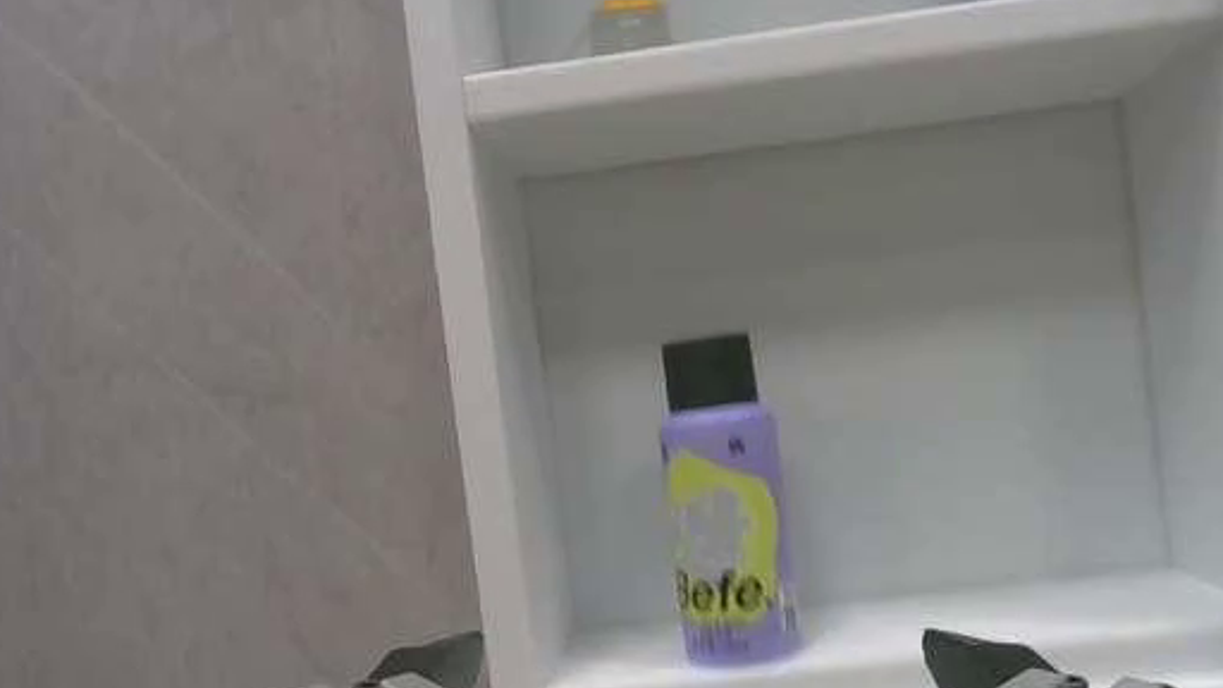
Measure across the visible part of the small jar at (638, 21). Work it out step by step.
True span: about 3.4 cm
Endpoints: (588, 28), (668, 18)
Span in pixels = sqrt((668 - 588)^2 + (28 - 18)^2) = 81 px
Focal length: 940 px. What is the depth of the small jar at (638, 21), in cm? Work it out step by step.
Distance from the camera = focal length * true span / span in pixels = 940 * 3.4 / 81 = 39.5 cm
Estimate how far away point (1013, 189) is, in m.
0.410
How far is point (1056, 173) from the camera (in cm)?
40.7
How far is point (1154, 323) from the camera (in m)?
0.393
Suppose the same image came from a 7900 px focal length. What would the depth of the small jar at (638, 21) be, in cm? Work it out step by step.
Distance from the camera = focal length * true span / span in pixels = 7900 * 3.4 / 81 = 331.6 cm
